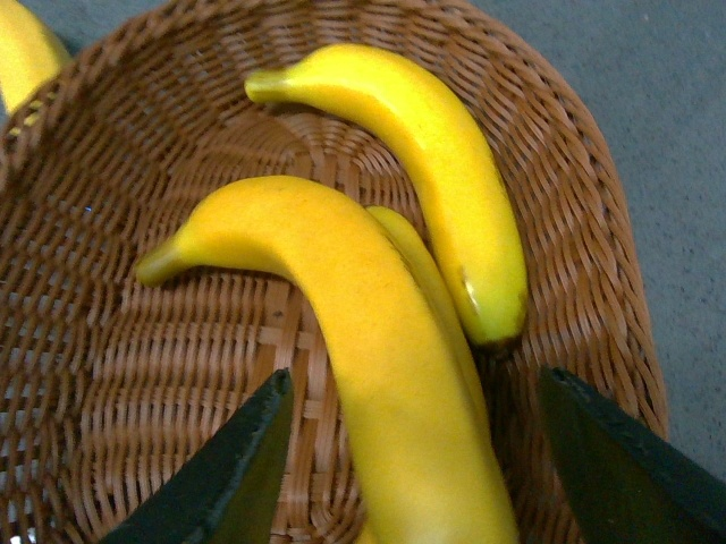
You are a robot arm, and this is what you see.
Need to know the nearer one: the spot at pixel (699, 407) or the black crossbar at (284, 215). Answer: not in frame
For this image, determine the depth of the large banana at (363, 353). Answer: approximately 13.5 cm
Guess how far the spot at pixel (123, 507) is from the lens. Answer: approximately 17.4 cm
